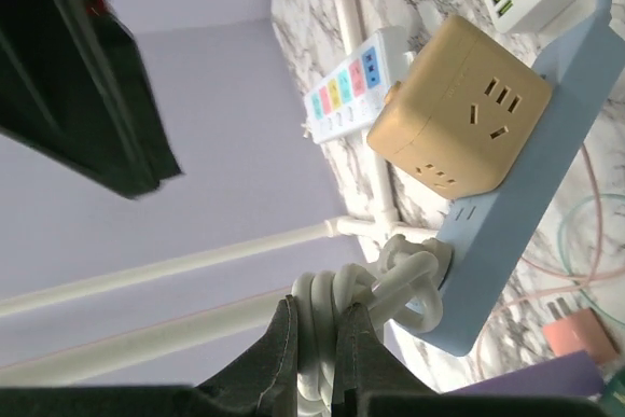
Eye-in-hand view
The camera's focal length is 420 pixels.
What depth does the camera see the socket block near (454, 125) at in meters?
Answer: 0.175 m
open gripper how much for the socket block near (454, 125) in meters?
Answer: 0.057 m
